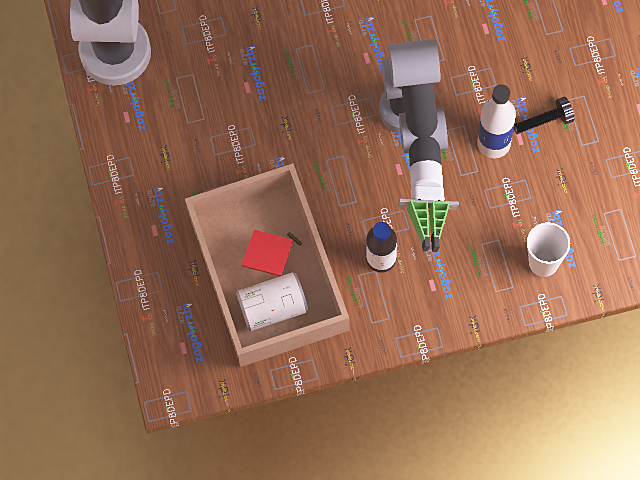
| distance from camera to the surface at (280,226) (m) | 3.76 |
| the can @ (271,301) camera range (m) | 3.64 |
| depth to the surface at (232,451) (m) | 4.32 |
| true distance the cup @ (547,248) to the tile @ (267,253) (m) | 0.49 |
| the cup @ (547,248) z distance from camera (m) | 3.72 |
